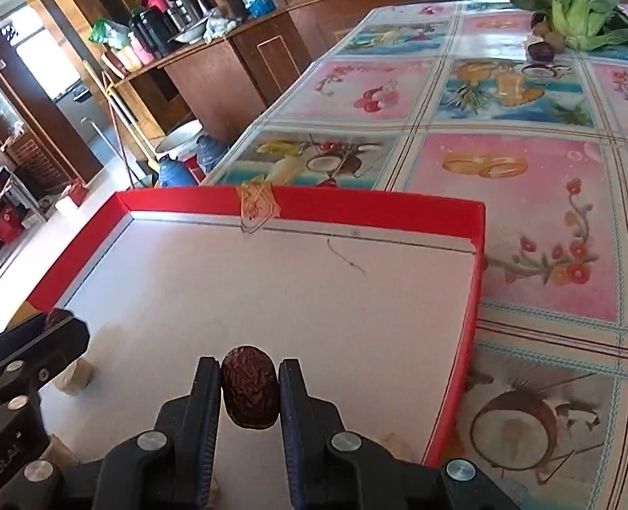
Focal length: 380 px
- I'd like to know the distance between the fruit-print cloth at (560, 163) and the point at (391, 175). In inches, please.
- 4.0 in
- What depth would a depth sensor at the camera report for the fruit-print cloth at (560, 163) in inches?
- 6.8 in
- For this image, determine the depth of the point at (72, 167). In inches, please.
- 108.5 in
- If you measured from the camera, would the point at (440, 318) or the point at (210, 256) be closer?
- the point at (440, 318)
